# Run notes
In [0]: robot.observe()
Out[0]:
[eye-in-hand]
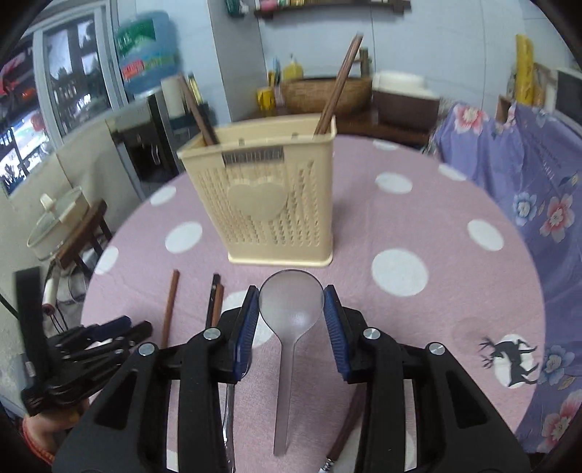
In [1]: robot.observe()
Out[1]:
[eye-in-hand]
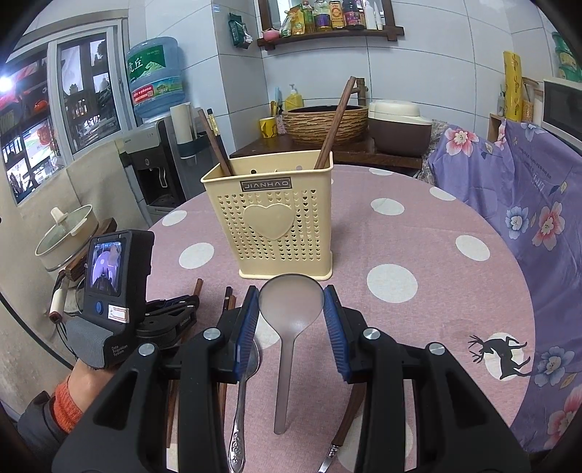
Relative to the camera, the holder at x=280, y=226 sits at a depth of 24.7 cm.
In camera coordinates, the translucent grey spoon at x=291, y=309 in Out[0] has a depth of 11.6 cm.
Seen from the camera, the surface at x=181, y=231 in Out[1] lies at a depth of 44.4 cm.
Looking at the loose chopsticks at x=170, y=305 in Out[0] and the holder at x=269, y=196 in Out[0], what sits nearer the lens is the holder.
